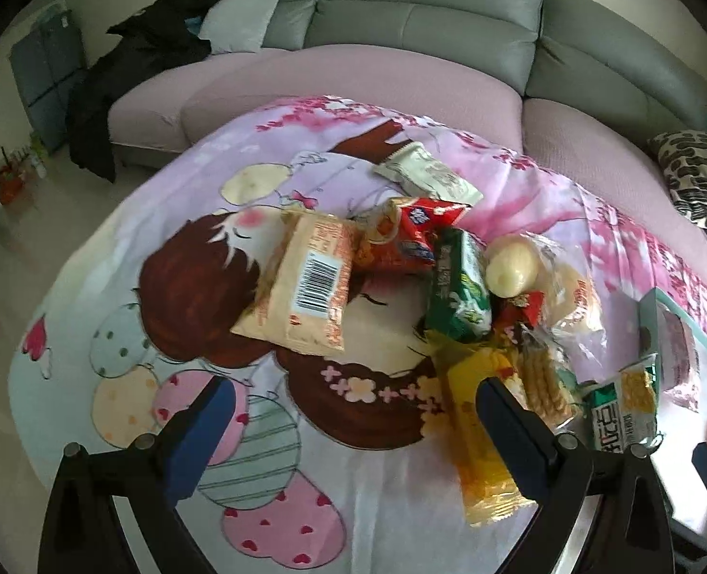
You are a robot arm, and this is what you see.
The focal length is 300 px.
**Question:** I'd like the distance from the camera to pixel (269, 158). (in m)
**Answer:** 0.273

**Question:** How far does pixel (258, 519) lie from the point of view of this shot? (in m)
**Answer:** 0.116

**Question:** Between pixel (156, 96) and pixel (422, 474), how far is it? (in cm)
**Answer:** 106.2

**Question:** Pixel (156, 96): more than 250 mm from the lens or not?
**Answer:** Yes

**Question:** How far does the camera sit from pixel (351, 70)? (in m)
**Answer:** 0.510

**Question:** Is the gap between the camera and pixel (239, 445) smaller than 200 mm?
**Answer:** Yes

